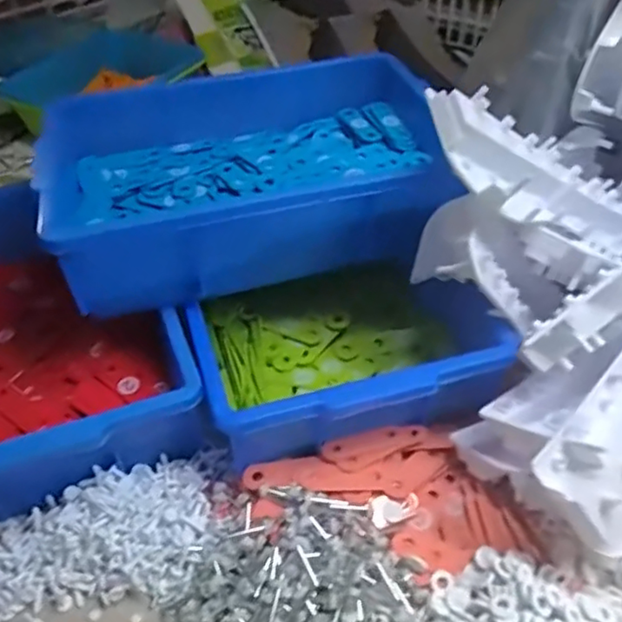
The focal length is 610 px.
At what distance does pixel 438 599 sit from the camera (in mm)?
416

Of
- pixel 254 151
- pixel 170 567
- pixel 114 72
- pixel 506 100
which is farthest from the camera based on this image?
pixel 114 72

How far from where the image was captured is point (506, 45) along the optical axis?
1.841 ft

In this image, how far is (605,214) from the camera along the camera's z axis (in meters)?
0.536

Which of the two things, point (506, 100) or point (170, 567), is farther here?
point (506, 100)

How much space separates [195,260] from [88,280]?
0.084 meters

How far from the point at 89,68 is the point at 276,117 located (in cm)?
47.8

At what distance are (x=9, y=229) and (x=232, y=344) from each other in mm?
314

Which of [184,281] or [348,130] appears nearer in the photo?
[184,281]

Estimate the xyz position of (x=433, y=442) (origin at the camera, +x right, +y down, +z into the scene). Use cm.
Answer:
(10.3, 11.0, 50.8)

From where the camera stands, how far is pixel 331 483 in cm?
47.7

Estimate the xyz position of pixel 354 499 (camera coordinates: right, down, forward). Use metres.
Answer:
(0.033, 0.145, 0.469)

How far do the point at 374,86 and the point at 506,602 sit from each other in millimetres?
518

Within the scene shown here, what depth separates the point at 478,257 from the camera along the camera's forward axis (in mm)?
430

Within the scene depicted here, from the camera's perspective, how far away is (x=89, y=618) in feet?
1.413

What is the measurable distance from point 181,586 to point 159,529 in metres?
0.044

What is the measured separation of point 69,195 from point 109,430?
0.267 m

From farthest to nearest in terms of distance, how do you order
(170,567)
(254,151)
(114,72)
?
(114,72) > (254,151) > (170,567)

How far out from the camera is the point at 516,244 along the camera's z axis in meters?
0.482

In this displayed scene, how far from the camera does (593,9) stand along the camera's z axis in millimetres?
471

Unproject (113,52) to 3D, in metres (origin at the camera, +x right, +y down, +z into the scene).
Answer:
(-0.326, -0.426, 1.003)

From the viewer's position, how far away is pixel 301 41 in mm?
1091

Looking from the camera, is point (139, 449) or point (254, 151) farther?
point (254, 151)
